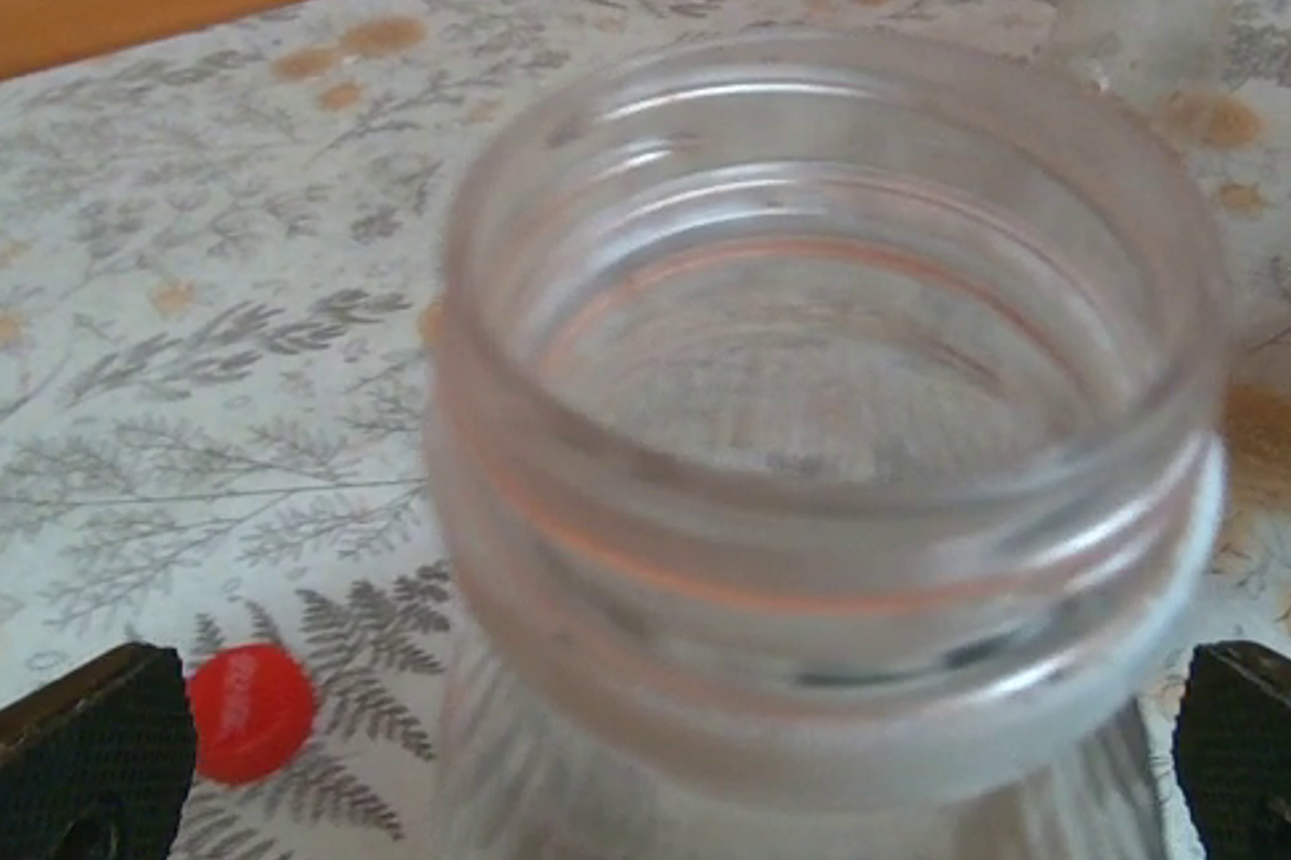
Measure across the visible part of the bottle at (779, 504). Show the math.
Physical span: about 20.9 cm
Edge pixels: (435, 504), (1218, 504)
Span in the image = 1218 - 435 = 783 px
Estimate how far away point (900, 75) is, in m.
0.41
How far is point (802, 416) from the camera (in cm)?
30.2
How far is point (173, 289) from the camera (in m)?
0.36
